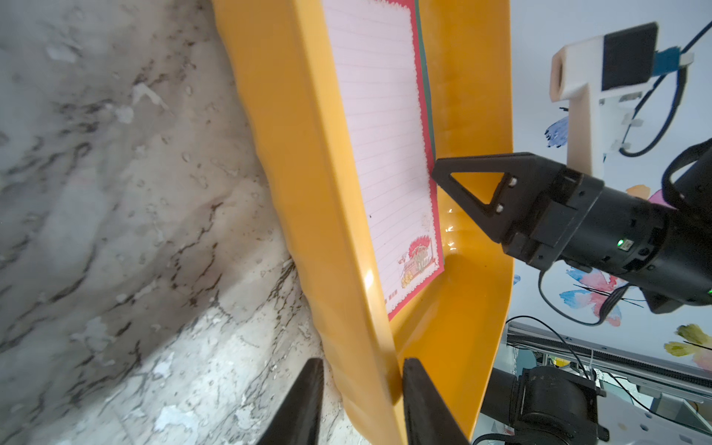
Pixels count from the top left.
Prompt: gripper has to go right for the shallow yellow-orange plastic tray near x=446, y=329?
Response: Yes

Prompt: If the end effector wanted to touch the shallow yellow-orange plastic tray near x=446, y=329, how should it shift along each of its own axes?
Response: Right 0.088 metres, then down 0.112 metres, then forward 0.118 metres

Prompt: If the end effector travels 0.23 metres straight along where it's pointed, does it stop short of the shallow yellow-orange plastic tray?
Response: No

